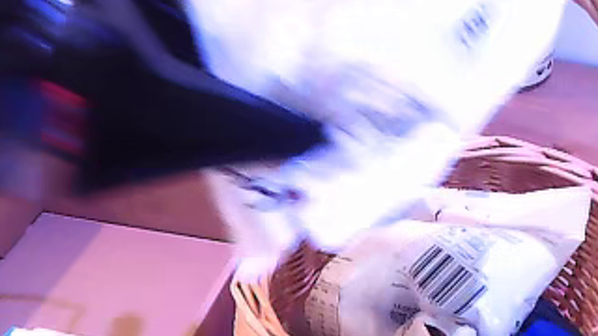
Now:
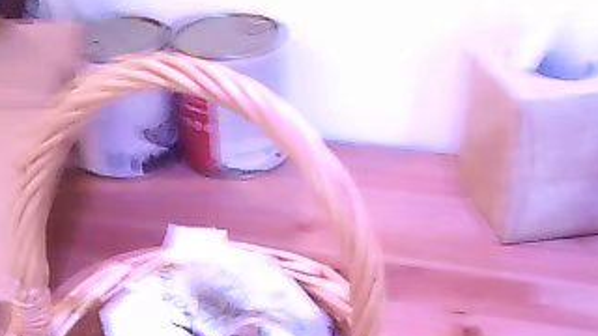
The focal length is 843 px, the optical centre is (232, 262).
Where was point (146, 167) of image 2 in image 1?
hidden
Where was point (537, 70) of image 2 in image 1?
out of view
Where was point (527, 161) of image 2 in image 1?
out of view
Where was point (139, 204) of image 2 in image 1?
hidden
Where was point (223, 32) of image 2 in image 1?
out of view
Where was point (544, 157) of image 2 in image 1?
out of view
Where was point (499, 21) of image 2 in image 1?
out of view
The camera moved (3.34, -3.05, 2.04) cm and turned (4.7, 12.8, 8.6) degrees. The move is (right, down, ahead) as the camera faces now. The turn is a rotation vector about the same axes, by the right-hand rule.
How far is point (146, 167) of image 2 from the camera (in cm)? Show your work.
In image 1: hidden, so can't triangulate
Depth by eye ≈ 78.2 cm
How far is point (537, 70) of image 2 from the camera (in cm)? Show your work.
In image 1: out of view, so can't triangulate
Depth by eye ≈ 65.3 cm
